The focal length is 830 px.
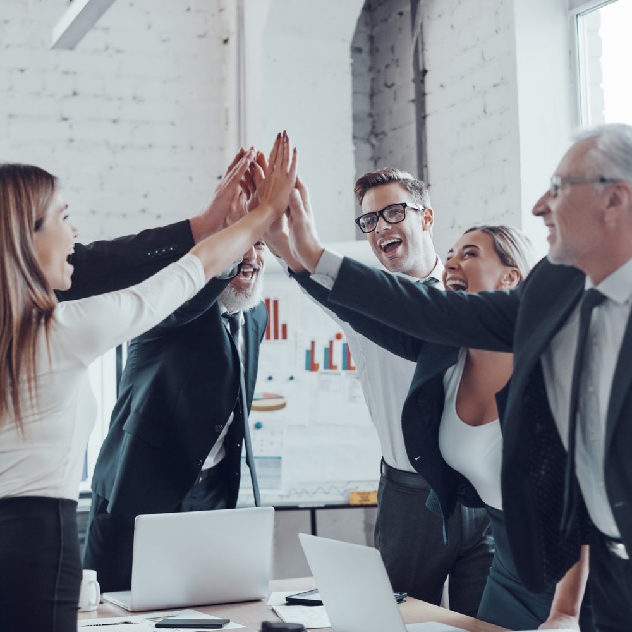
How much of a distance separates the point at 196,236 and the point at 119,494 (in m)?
0.78

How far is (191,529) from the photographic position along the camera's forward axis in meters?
1.88

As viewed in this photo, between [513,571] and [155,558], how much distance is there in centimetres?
79

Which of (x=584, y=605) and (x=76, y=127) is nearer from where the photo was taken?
(x=584, y=605)

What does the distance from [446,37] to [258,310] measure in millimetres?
1532

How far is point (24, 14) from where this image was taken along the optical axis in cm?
358

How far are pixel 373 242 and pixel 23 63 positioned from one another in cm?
192

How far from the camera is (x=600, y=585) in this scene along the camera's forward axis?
143cm

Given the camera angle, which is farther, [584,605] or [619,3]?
[619,3]

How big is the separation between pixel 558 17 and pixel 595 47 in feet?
0.60

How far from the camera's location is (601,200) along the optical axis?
1378 mm

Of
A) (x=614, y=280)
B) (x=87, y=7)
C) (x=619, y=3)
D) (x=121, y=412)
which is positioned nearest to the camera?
(x=614, y=280)

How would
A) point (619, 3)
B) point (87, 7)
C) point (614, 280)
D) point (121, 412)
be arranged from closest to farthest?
point (614, 280), point (87, 7), point (121, 412), point (619, 3)

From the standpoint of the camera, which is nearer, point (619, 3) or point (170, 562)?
point (170, 562)

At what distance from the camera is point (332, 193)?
12.4 feet

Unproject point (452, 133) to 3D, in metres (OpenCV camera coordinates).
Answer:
(0.58, -0.77, 3.51)

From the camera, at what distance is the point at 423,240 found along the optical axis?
8.60 feet

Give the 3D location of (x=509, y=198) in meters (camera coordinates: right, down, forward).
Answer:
(0.73, -0.44, 3.15)

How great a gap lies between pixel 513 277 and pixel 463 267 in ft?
0.43

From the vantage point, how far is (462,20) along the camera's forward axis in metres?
3.44

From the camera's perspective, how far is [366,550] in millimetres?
1496

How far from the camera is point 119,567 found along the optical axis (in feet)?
7.93

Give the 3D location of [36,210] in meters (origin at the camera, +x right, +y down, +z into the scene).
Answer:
(-0.50, -0.19, 1.48)
